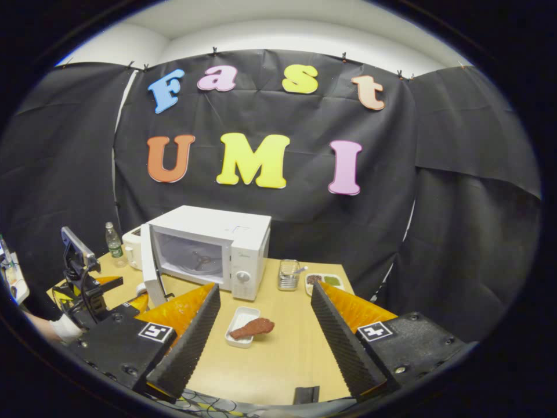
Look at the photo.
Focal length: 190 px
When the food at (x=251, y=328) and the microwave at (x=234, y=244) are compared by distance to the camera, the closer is the food.
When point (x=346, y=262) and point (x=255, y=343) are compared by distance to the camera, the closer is point (x=255, y=343).
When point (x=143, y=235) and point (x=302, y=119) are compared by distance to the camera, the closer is point (x=143, y=235).
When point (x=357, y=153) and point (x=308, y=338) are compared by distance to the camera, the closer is point (x=308, y=338).
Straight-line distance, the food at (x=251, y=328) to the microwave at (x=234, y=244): 0.265 m.
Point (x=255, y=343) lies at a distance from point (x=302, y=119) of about 1.084 m.
